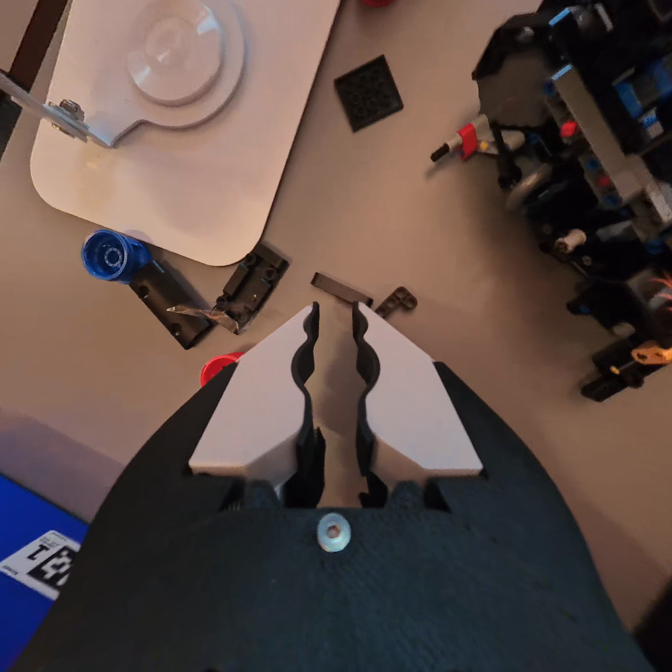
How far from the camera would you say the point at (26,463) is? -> 20.4 centimetres
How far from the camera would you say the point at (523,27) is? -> 10.8 centimetres
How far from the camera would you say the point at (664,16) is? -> 7.7 centimetres
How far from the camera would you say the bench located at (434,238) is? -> 16.9 centimetres
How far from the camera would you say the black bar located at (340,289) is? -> 16.9 centimetres
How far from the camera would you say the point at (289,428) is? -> 7.2 centimetres
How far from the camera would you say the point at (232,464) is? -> 6.4 centimetres
